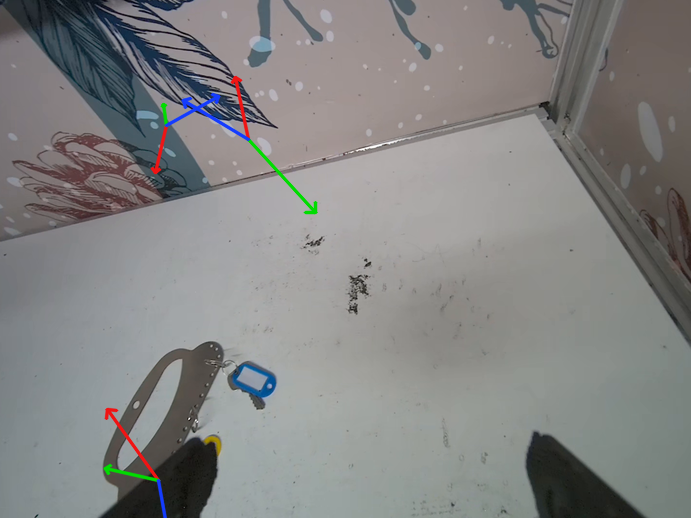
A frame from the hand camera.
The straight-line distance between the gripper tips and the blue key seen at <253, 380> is 0.27 metres.
